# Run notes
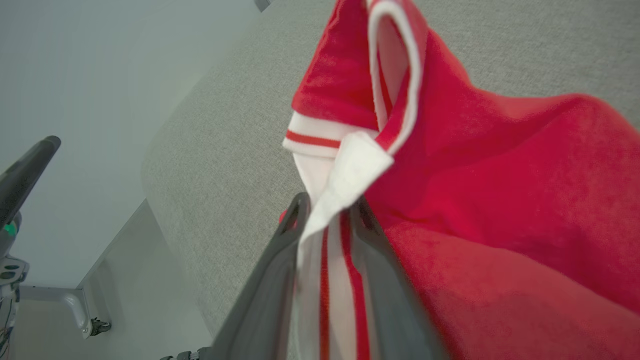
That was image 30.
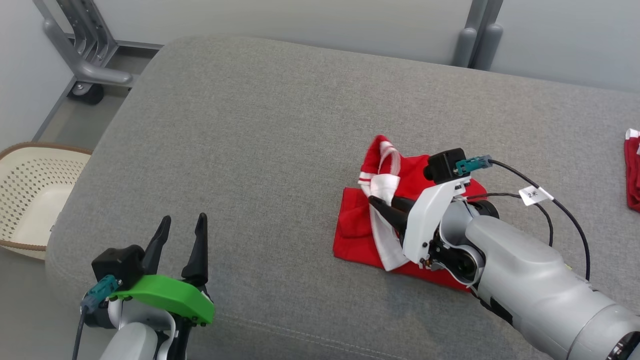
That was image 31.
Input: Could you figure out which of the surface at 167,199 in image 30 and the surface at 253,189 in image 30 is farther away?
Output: Checking the surface at 167,199 in image 30 against the surface at 253,189 in image 30, the farther from the camera turns out to be the surface at 167,199 in image 30.
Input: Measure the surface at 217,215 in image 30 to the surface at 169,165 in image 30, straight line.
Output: The straight-line distance between the surface at 217,215 in image 30 and the surface at 169,165 in image 30 is 6.1 in.
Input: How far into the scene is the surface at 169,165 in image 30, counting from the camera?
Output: Looking through the camera, the surface at 169,165 in image 30 is about 13.9 in away.
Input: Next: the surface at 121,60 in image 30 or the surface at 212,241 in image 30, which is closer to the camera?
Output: In the comparison between the surface at 121,60 in image 30 and the surface at 212,241 in image 30, the closer to the camera is the surface at 212,241 in image 30.
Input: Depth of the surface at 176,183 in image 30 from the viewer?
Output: From the lens, the surface at 176,183 in image 30 is about 12.8 in away.
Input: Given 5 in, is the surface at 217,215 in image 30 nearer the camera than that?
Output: No
